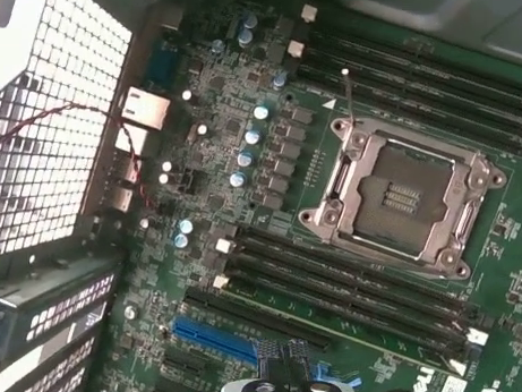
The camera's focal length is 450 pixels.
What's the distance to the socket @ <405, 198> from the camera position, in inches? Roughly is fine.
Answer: 10 in.
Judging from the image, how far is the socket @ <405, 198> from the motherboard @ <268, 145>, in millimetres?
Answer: 84 mm.
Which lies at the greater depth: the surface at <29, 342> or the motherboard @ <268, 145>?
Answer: The motherboard @ <268, 145>.
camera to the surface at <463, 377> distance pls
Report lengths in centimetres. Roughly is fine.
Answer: 26 cm.
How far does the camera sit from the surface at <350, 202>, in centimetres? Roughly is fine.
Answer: 26 cm.
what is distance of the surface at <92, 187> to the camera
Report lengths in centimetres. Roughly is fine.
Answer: 24 cm.
